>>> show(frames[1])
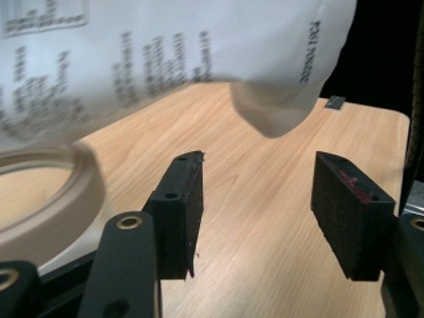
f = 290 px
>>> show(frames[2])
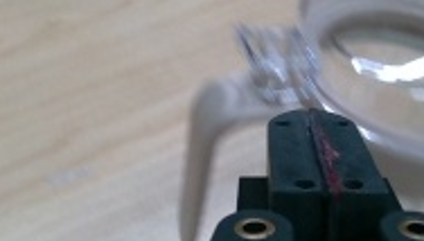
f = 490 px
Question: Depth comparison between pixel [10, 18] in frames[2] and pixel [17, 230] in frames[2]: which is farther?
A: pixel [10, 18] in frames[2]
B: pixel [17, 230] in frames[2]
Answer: A

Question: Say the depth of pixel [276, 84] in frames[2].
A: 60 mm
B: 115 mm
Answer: B

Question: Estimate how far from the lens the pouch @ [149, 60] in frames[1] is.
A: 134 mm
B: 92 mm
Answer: B

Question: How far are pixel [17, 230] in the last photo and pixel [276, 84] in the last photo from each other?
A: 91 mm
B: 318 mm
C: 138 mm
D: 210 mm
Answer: C

